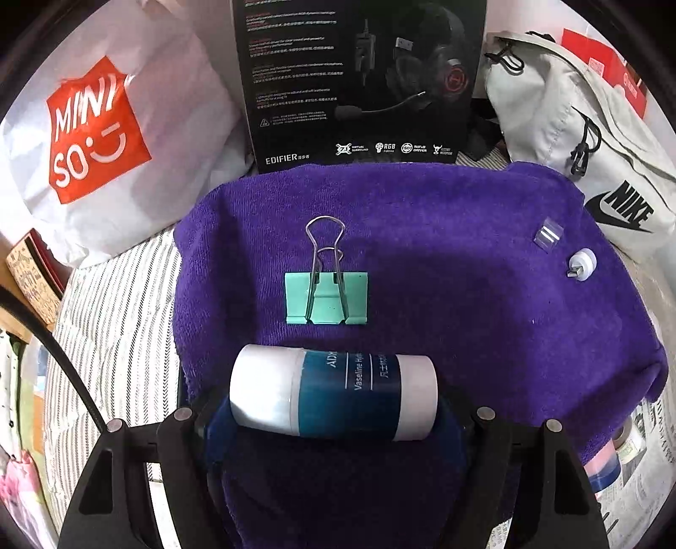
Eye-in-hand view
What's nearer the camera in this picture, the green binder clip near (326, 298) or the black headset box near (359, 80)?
The green binder clip

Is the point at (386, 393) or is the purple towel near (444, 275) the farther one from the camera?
The purple towel near (444, 275)

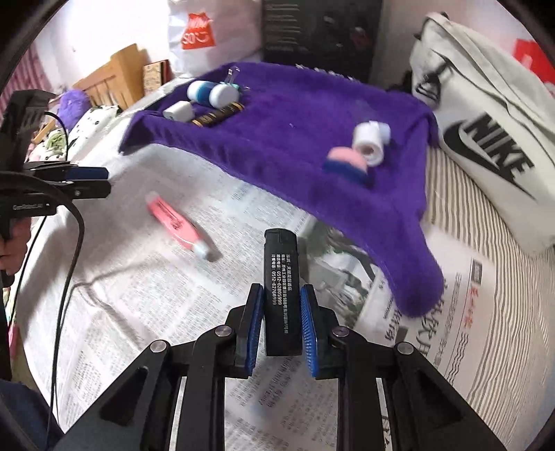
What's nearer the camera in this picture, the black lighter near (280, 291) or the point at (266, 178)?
The black lighter near (280, 291)

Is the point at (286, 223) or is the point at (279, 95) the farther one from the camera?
The point at (279, 95)

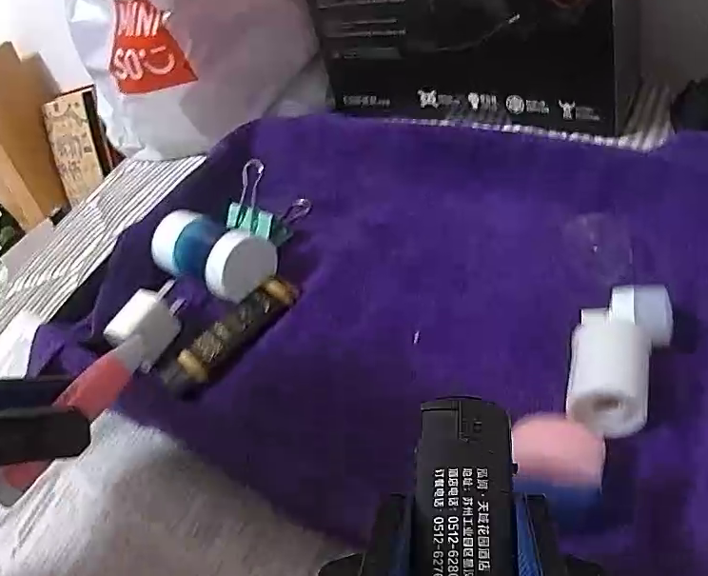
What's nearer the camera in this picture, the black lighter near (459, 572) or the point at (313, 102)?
The black lighter near (459, 572)

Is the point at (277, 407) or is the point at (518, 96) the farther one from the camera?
The point at (518, 96)

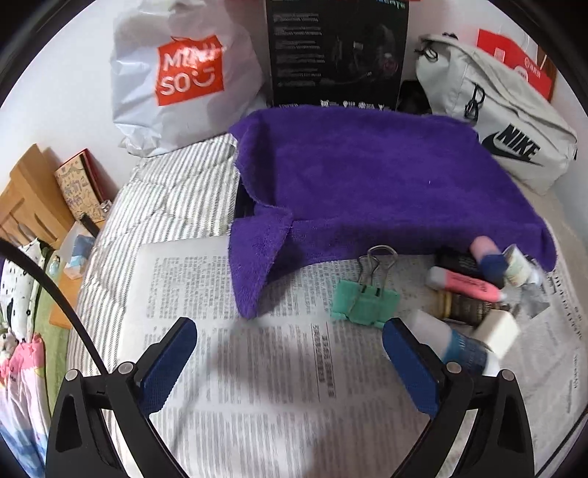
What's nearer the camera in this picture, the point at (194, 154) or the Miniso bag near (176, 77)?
The Miniso bag near (176, 77)

